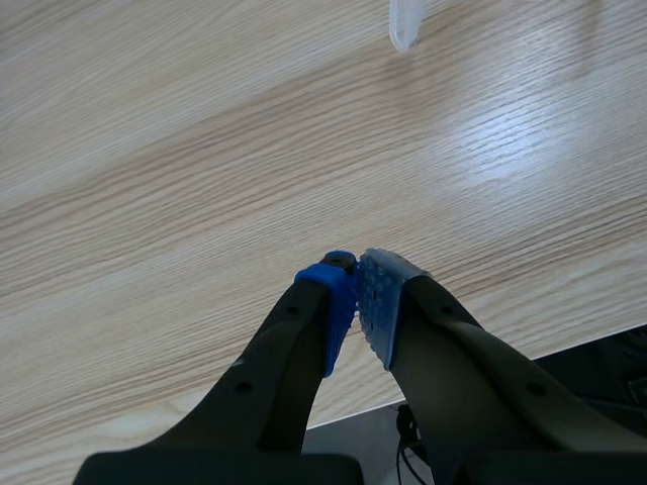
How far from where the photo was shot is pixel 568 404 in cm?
6.2

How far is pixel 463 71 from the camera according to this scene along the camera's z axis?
0.730 ft

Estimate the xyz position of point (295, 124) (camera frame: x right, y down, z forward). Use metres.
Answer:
(-0.019, -0.077, 0.243)

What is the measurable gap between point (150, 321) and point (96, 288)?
0.048 meters

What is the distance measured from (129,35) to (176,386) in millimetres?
264

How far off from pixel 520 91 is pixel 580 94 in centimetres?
2.9

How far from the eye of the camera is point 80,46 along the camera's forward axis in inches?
12.39

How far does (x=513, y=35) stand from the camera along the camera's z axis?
22.0 cm

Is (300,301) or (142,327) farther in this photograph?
(142,327)

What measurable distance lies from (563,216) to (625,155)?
0.042 metres

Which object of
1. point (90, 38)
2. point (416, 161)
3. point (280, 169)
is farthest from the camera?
point (90, 38)

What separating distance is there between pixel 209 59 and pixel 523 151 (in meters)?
0.213

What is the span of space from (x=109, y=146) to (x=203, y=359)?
0.170 m

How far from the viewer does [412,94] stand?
227 mm

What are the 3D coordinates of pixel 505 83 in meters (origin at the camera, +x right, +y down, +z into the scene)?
(0.098, -0.091, 0.214)

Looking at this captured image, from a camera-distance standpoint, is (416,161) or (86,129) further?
(86,129)

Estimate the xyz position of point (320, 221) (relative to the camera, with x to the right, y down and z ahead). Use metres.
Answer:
(-0.003, -0.016, 0.222)

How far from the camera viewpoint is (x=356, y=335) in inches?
7.91

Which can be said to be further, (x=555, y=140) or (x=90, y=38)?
(x=90, y=38)

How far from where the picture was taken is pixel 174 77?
280 millimetres

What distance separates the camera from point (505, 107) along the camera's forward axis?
0.211m

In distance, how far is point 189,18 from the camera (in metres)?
0.291

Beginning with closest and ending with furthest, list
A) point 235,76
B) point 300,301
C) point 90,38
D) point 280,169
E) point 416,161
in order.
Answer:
point 300,301, point 416,161, point 280,169, point 235,76, point 90,38
